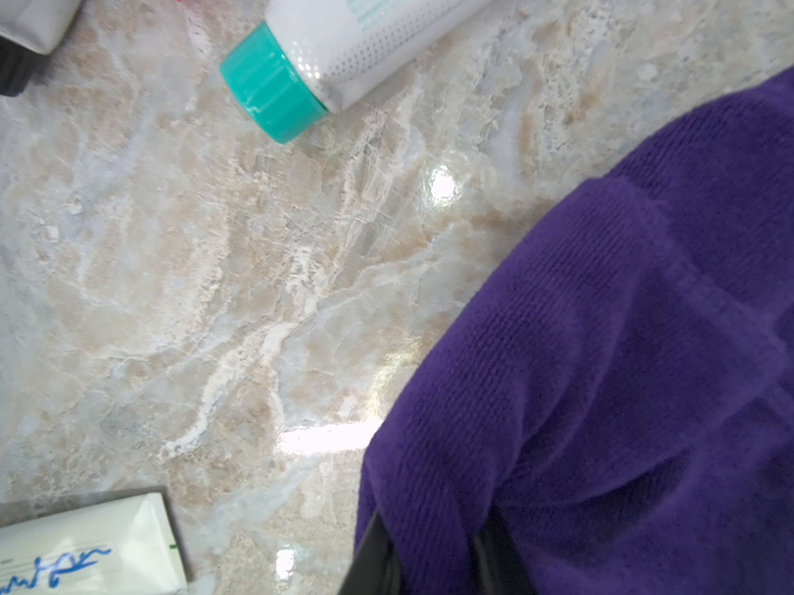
The white toothpaste tube located at (95,553): lateral and vertical shift needed to align the TCP?

left 0.176 m, then down 0.103 m

How far does the hand have to reach forward to get level with the white toothpaste tube located at (95,553)?

0.047 m

